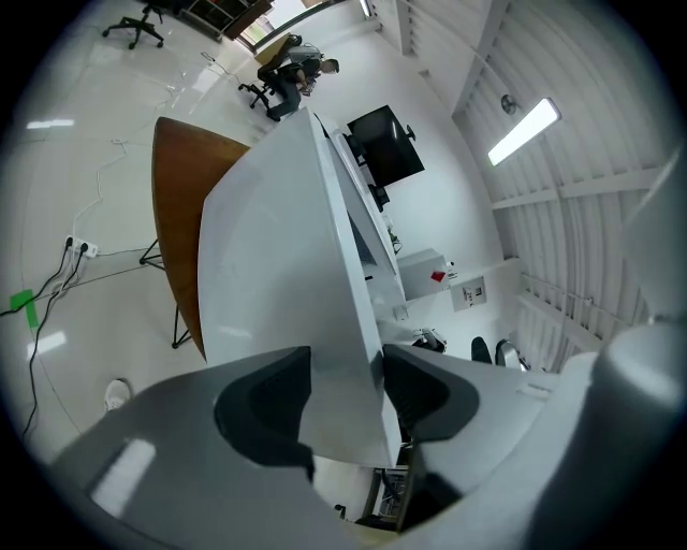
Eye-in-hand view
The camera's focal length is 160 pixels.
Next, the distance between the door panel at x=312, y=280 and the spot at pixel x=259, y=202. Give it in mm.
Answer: Roughly 81 mm.
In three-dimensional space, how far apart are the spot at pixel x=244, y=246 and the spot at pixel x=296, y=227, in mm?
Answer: roughly 54 mm
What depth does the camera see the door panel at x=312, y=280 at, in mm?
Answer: Approximately 99 mm.
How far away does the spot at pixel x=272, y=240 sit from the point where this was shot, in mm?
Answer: Depth: 108 mm.
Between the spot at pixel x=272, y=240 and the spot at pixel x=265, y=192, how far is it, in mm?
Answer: Roughly 43 mm.
